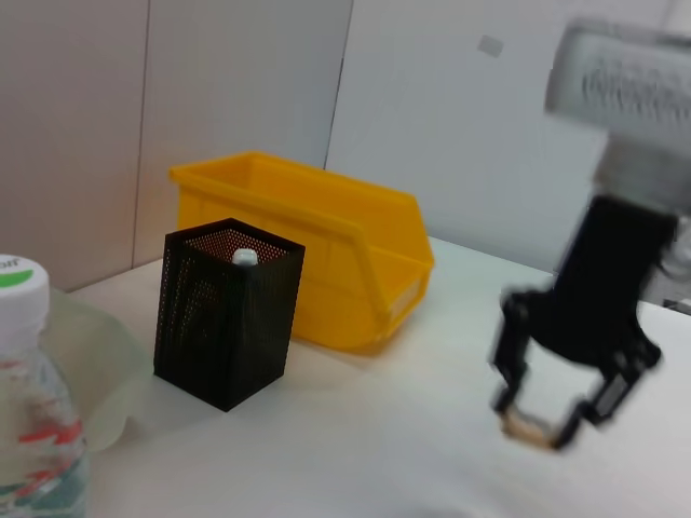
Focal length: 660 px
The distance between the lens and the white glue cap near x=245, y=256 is 43 centimeters.
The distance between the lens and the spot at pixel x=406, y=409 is 50 centimeters.
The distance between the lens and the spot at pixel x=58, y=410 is 21 centimeters.
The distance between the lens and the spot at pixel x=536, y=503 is 43 centimeters.
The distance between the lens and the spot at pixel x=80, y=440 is 23 centimeters.
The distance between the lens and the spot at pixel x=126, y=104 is 58 centimeters.
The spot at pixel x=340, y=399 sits 50 centimeters from the camera.
